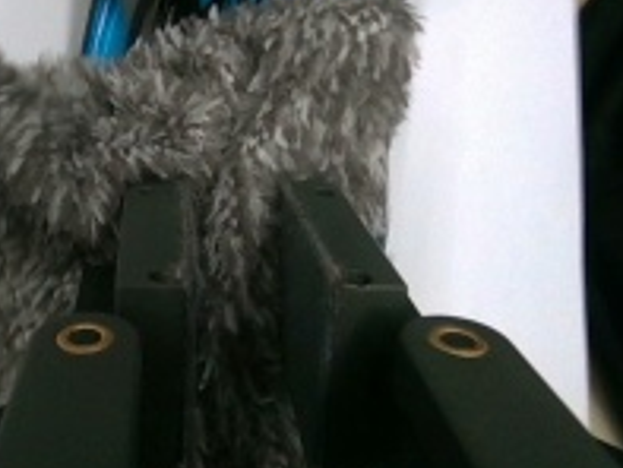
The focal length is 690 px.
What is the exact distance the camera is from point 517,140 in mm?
175

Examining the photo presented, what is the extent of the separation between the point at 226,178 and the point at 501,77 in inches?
4.20

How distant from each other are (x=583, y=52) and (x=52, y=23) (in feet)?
0.752

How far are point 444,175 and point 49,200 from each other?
10.3cm

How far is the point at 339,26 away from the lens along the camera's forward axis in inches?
4.04

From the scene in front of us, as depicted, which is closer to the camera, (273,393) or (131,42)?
(273,393)

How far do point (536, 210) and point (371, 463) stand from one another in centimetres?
10.8

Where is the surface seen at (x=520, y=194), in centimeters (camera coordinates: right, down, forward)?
(4.7, -1.0, 17.3)

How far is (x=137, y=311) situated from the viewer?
0.070 m

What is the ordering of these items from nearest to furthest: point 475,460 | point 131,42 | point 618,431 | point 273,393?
point 475,460, point 273,393, point 131,42, point 618,431

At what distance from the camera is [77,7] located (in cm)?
15.2

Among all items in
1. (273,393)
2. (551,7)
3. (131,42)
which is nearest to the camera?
(273,393)

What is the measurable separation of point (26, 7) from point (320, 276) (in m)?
0.114

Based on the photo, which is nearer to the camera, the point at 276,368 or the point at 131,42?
the point at 276,368

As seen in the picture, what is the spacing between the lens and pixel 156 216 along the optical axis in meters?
0.084

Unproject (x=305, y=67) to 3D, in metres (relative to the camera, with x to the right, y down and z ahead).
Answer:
(-0.001, -0.024, 0.099)

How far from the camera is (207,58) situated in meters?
0.099

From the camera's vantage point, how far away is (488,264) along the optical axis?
0.168 m

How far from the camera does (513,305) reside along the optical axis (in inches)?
6.61

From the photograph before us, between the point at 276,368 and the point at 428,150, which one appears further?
the point at 428,150

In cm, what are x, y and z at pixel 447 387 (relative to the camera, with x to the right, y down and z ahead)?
(1.2, 1.4, 6.8)

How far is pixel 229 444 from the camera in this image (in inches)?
3.50
